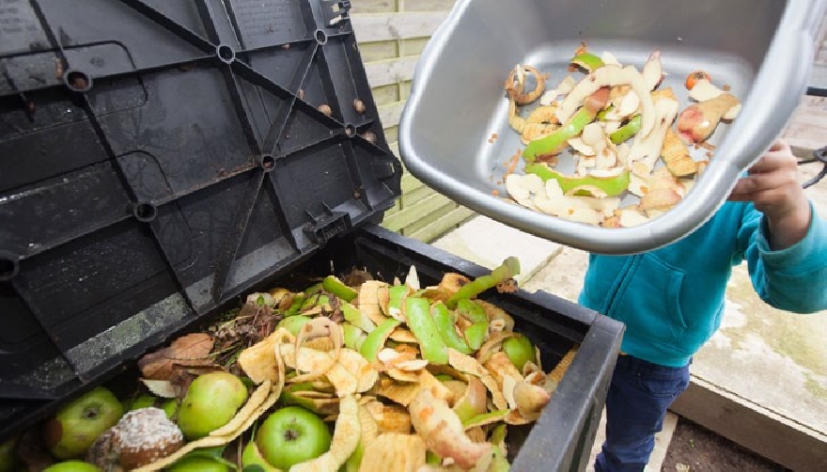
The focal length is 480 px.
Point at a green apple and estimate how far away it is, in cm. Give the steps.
Location: (81, 423)
Edges: (48, 448), (115, 397)
Size in pixels = sqrt((115 - 48)**2 + (448 - 397)**2) = 84 px
Physical size ~ 7.5 cm
Distance from the camera = focal length * physical size / size in pixels = 480 * 7.5 / 84 = 42.9 cm
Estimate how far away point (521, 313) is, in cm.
53.1
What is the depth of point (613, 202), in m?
0.411
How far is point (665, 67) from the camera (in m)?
0.451
